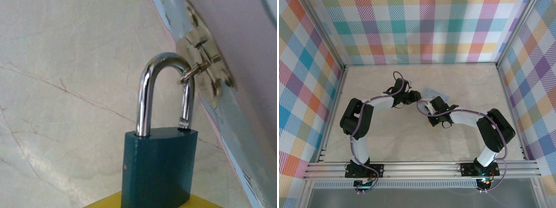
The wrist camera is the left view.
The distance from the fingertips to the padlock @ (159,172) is 0.033m.
